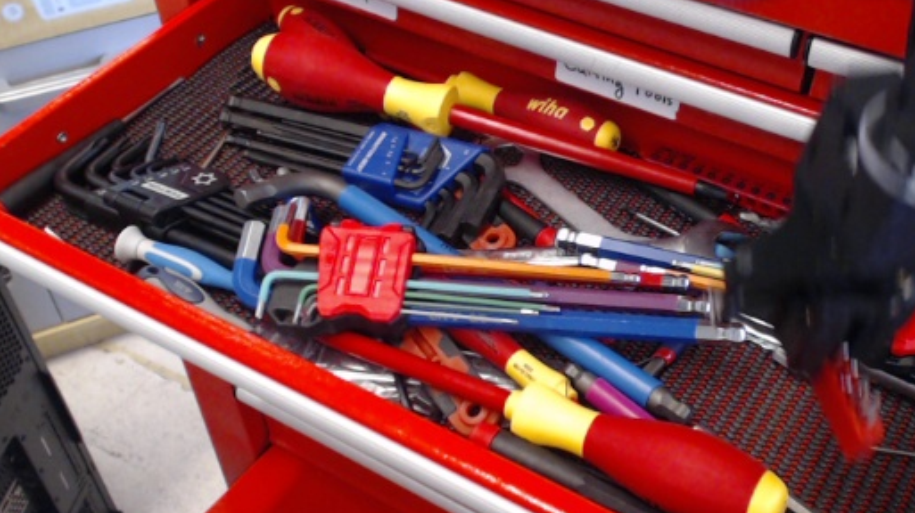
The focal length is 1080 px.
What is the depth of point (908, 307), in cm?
35.4
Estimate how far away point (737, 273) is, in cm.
32.9
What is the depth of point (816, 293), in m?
0.345
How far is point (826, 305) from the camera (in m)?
0.344
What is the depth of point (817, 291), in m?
0.345
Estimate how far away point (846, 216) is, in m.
0.329
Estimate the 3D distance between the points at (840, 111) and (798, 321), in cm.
7.2
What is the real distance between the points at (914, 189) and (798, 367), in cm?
9.6
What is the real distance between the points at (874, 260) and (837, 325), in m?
0.031
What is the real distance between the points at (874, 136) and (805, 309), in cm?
6.7
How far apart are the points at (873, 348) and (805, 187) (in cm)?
6.6
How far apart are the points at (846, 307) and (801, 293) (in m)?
0.015
